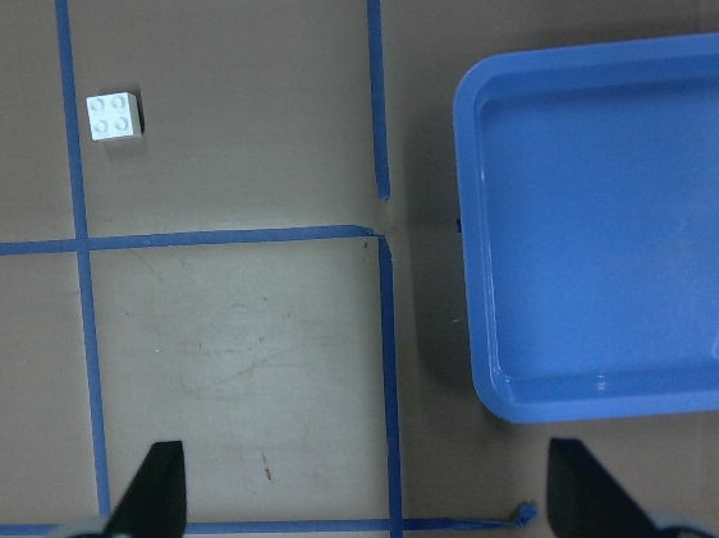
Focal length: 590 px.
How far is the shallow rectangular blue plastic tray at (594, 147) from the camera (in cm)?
42.4
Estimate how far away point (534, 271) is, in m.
0.456
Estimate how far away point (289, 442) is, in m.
0.481
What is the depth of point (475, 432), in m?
0.472
